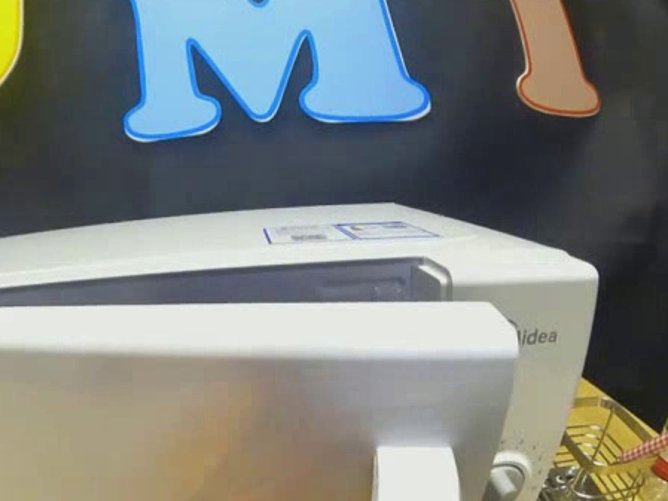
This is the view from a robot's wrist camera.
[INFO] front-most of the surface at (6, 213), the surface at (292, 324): the surface at (292, 324)
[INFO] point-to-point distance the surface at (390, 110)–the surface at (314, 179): 5.1 in
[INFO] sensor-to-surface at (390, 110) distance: 21.4 in
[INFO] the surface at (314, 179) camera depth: 21.5 in
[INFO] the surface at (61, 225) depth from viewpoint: 20.0 in
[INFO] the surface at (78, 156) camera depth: 19.8 in
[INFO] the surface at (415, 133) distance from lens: 21.7 in
